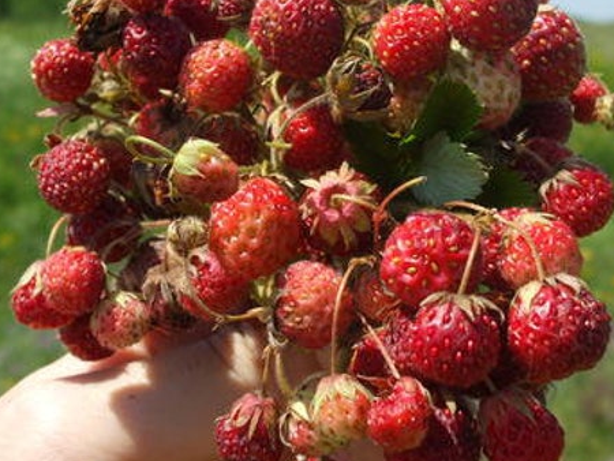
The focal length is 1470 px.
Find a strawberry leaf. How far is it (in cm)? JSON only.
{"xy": [446, 113], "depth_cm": 22.4}
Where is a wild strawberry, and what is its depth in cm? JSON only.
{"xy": [450, 340], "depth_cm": 20.1}
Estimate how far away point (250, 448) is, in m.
0.225
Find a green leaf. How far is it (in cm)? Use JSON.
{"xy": [448, 172], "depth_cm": 22.7}
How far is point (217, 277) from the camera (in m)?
0.225
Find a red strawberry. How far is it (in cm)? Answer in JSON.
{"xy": [556, 329], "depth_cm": 20.3}
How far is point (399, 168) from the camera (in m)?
0.231
